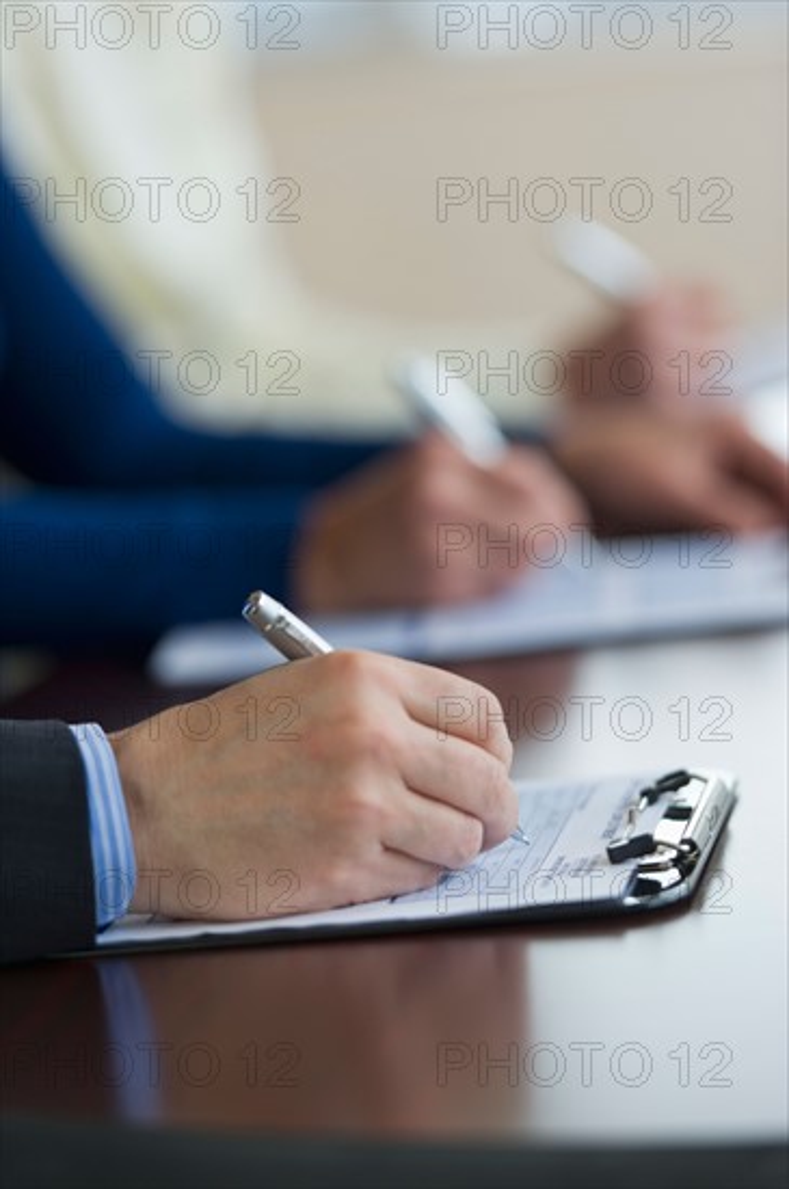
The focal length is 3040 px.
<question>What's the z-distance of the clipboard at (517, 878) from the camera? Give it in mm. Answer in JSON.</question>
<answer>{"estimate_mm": 882}</answer>
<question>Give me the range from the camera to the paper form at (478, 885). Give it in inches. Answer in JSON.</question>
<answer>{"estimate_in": 34.7}</answer>
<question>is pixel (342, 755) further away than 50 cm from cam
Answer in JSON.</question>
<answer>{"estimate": true}</answer>
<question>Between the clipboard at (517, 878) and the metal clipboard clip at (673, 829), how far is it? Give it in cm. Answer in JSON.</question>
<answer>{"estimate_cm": 5.1}</answer>
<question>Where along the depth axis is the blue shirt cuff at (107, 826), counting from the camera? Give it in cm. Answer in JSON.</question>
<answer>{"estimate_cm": 87.3}</answer>
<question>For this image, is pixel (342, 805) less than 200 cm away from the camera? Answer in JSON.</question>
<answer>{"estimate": true}</answer>
